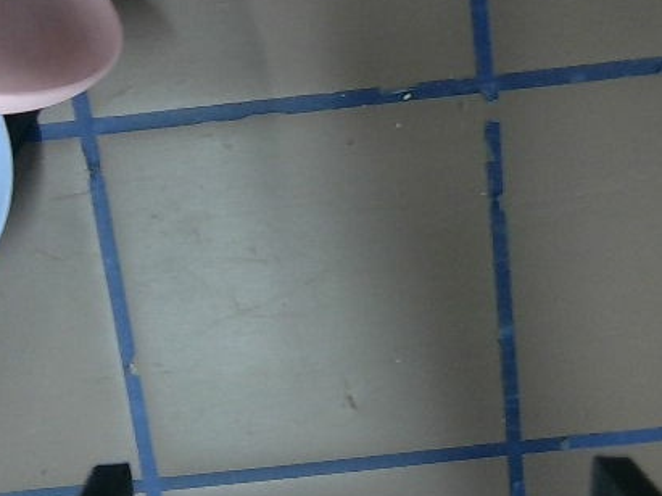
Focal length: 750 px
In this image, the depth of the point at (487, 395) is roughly 498 mm.
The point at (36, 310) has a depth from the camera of 469 mm.
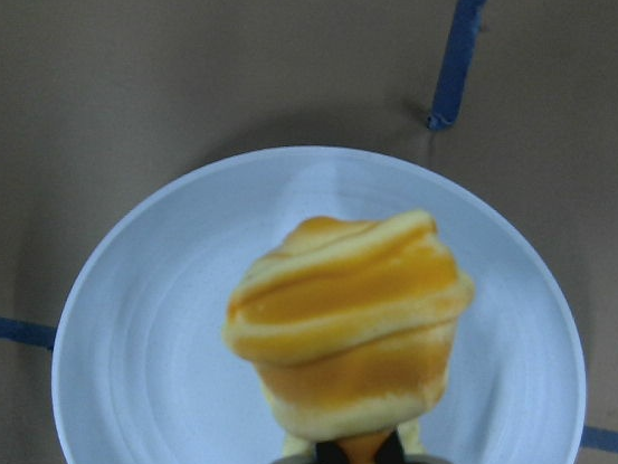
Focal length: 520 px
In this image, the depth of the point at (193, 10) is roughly 193 mm.
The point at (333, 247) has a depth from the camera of 127 mm.
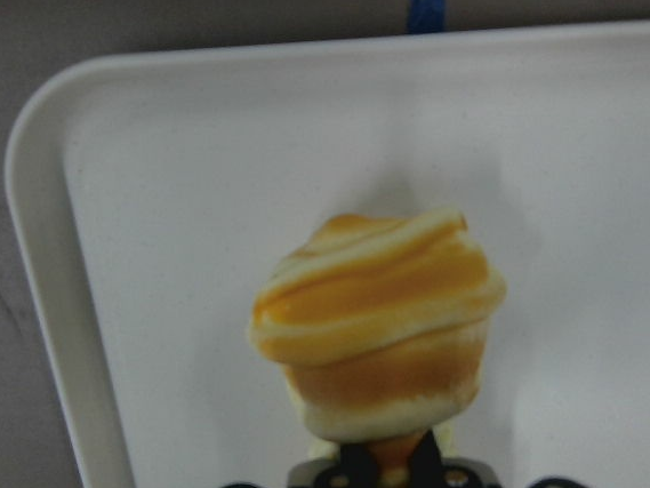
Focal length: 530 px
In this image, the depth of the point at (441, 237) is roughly 127 mm.
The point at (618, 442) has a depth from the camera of 176 mm.
